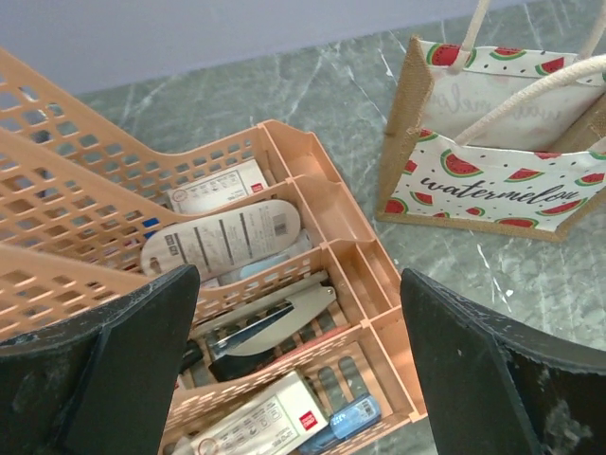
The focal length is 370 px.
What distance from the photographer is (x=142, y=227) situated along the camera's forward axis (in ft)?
1.118

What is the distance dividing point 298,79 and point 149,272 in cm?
36.2

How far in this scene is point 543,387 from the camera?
0.206 ft

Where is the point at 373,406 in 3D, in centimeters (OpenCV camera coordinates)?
(6.8, 16.8, 35.1)

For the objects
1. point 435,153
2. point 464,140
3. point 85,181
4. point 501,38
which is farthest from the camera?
point 501,38

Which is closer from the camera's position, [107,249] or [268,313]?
[107,249]

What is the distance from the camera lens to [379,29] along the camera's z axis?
1.965 feet

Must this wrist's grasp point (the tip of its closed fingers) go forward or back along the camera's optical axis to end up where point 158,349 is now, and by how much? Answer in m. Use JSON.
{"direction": "back", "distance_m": 0.041}

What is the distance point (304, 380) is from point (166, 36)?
493 millimetres

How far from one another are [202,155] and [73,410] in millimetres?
372

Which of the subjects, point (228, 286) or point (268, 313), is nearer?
point (228, 286)

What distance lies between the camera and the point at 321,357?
37.9cm

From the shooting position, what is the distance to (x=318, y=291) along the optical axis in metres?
0.388

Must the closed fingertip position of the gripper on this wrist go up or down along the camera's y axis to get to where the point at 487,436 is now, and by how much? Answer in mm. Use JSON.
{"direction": "down", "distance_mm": 26}

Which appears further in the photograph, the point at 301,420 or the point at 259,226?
the point at 259,226

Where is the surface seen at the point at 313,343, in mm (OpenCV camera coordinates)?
(12, 116, 380)

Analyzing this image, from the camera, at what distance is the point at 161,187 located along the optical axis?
42.7 centimetres

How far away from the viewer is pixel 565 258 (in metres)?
0.428

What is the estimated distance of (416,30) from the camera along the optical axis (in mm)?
599

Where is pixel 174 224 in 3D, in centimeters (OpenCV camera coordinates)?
(-12.3, -0.6, 35.8)

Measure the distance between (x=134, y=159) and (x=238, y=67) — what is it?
26.4cm

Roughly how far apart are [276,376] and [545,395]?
308 millimetres

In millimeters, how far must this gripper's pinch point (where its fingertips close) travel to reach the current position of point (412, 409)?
205

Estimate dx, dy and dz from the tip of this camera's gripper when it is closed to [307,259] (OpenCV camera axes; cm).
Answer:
(0.4, 0.9, 21.0)

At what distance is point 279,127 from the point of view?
0.430m

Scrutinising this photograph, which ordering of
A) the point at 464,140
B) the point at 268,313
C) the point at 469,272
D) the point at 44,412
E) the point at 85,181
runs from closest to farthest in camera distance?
the point at 44,412 → the point at 85,181 → the point at 464,140 → the point at 268,313 → the point at 469,272

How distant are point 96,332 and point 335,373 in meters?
0.332
